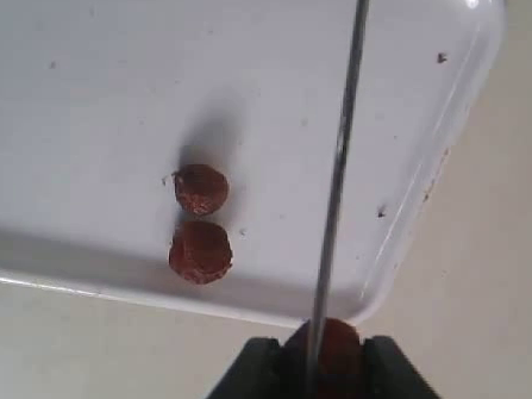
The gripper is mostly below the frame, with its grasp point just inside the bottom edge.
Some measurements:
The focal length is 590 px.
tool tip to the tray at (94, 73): 6.6 inches
